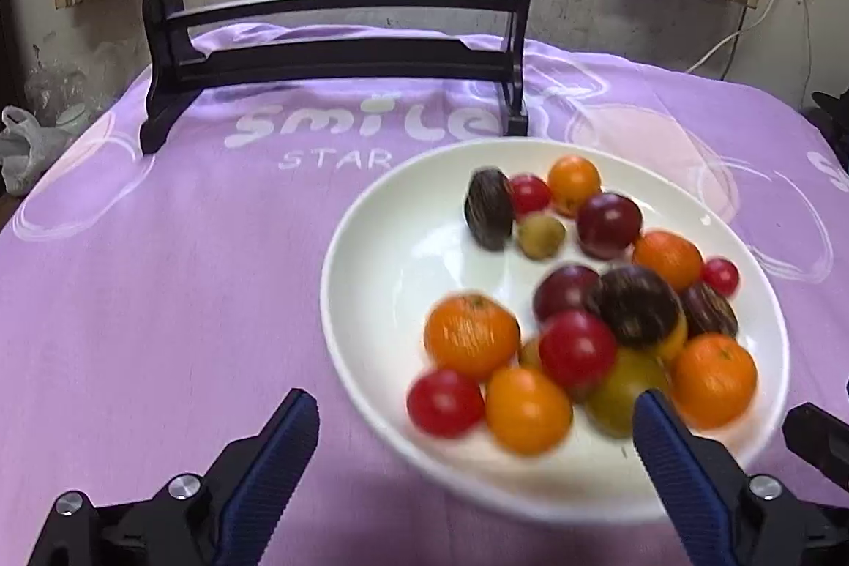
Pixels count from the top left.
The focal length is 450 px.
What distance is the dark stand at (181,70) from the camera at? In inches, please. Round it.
It's about 14 inches away.
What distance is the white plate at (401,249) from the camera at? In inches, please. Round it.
It's about 10 inches away.
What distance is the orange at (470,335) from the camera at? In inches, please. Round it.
It's about 8 inches away.
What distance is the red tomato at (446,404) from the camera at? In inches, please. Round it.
It's about 7 inches away.
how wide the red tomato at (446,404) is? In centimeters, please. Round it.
I'd put it at 3 centimeters.
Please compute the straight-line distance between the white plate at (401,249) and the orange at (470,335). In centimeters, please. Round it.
Straight line: 9 centimeters.
